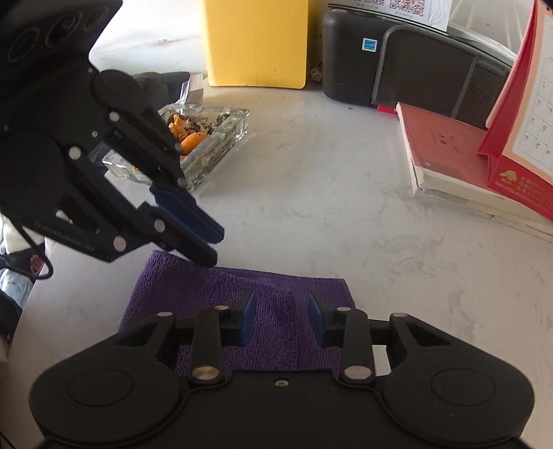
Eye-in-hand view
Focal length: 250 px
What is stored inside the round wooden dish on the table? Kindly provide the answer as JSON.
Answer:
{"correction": "The dish is not round and wooden; it is an angular, clear glass dish.", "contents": "small items, some of them orange"}
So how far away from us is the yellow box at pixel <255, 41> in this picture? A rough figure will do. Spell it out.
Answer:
three hundred forty-six millimetres
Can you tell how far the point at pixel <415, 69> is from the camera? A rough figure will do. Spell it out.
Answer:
two hundred seventy-eight millimetres
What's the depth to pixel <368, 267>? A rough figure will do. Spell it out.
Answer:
two hundred five millimetres
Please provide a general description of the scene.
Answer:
A black robotic arm or gripper reaches over a pale tabletop on which a piece of purple fabric lies. Behind it are a glass dish holding small items, a yellow container, a black object with a rounded casing, a book with a reddish cover and a red stand-up calendar. Another black mechanical part extends across the bottom of the view.
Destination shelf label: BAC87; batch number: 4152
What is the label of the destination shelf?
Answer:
The label is BAC87.
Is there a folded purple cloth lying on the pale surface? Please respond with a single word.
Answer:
Yes
